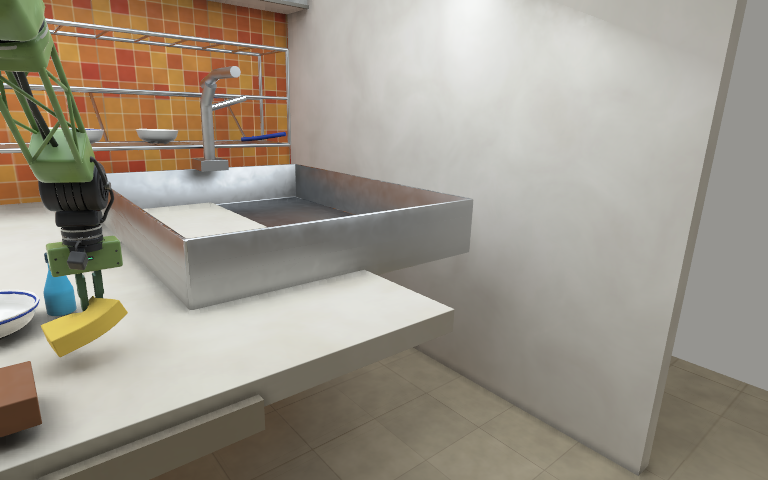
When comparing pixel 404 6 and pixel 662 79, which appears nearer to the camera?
pixel 662 79

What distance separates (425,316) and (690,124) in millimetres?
1096

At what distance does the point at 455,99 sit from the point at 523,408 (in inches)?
57.90

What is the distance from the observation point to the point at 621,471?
1781mm

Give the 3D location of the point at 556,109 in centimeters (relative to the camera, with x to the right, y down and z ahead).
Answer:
(67.0, -50.7, 179.6)

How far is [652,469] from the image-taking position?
1.795 metres

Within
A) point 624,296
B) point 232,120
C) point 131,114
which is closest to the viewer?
point 624,296

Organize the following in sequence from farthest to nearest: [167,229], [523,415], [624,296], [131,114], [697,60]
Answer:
[131,114] > [523,415] > [624,296] > [697,60] > [167,229]

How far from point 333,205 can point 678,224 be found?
1478 millimetres

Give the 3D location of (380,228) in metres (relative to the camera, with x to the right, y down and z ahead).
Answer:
(-0.011, -0.035, 1.393)

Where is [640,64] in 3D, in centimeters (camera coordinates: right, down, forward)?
(85.7, -58.7, 154.5)

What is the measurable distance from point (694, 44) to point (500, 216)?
3.038 feet

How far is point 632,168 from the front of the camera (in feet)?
5.292

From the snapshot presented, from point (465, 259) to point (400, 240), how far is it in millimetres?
890

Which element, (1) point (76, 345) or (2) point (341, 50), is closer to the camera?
(1) point (76, 345)

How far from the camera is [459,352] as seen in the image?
239.8 centimetres

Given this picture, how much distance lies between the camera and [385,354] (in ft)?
3.284

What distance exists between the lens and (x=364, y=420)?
2.033 m

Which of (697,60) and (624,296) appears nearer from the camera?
(697,60)

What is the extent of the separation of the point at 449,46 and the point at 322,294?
58.76 inches

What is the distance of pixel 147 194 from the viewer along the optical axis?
6.978 feet

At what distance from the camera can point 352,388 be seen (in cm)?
226.7

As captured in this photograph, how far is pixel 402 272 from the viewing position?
104.59 inches
